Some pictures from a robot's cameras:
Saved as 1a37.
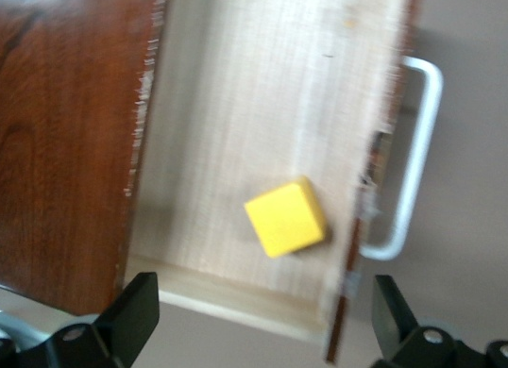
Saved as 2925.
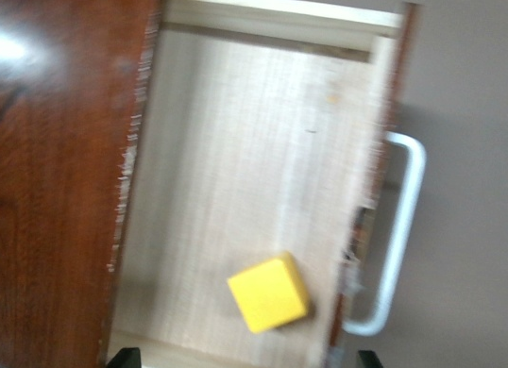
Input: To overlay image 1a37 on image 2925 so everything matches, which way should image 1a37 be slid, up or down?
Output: down
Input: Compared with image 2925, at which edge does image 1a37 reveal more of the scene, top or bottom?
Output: bottom
